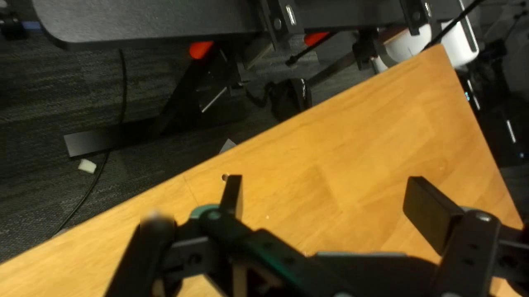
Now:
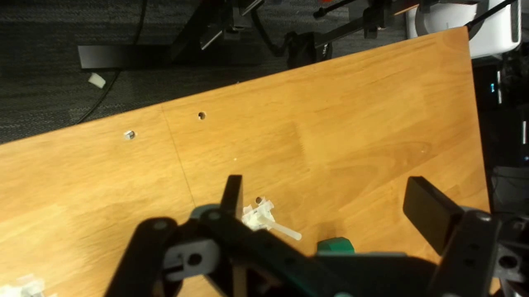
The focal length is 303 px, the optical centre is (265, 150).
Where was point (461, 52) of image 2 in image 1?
[445, 67]
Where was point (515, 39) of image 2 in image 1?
[473, 49]
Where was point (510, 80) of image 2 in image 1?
[481, 86]
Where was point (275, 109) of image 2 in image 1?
[295, 155]
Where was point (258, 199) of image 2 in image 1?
hidden
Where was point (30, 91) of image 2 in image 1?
[18, 191]
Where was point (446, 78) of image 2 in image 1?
[440, 94]
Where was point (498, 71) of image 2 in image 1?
[468, 80]
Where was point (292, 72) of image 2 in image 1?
[302, 115]
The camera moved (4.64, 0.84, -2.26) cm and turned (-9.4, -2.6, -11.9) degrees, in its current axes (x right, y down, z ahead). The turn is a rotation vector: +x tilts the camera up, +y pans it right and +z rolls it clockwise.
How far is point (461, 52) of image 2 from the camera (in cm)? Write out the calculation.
Match in image 1: (445, 67)
Lens distortion: small
Corrected for the turn = (445, 67) rotated by (9.4, 2.6, 11.9) degrees = (494, 52)
Disparity in x = 494 - 461 = 33 px
Pixels from centre = 494 - 265 = 229 px
Depth = (focal length · move right - pixels from centre · move ahead) / disparity = (303 · 4.64 - 229 · (-2.26)) / 33 = (1405.92 - (-517.54)) / 33 = 1923.46 / 33 = 58.3 cm
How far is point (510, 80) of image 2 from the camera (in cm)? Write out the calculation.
Match in image 1: (481, 86)
Lens distortion: small
Corrected for the turn = (481, 86) rotated by (9.4, 2.6, 11.9) degrees = (526, 81)
Disparity in x = 526 - 510 = 16 px
Pixels from centre = 526 - 265 = 261 px
Depth = (focal length · move right - pixels from centre · move ahead) / disparity = (303 · 4.64 - 261 · (-2.26)) / 16 = (1405.92 - (-589.86)) / 16 = 1995.78 / 16 = 124.7 cm
